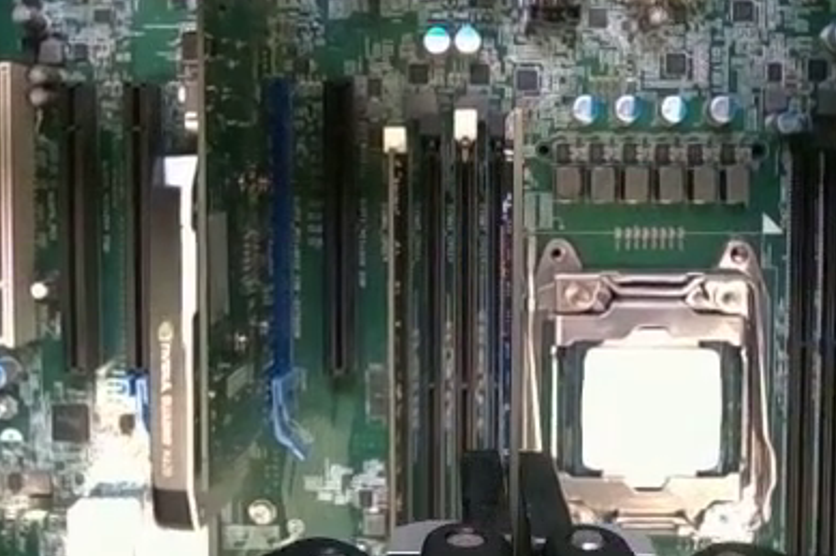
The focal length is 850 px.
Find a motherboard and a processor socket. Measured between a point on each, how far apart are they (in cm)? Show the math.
Motherboard: at (312, 224), depth: about 26.5 cm
Processor socket: at (652, 363), depth: about 25.9 cm
Gap in the image plane: about 11.3 cm
Depth gap = 26.5 - 25.9 = 0.6 cm
Straight-line distance = sqrt(gap in the image plane^2 + depth gap^2) = sqrt(11.3^2 + 0.6^2) = 11.3 cm
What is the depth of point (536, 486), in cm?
13.3
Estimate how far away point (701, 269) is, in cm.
26.3
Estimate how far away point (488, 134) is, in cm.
25.8
